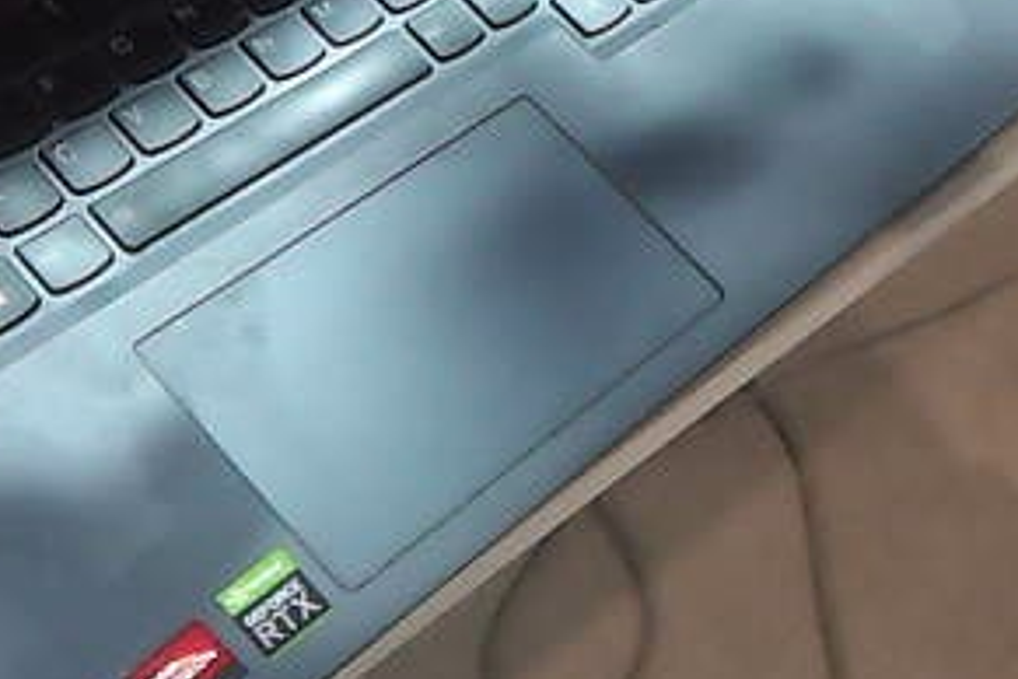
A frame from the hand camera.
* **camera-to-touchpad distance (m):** 0.37
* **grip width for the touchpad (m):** 0.07
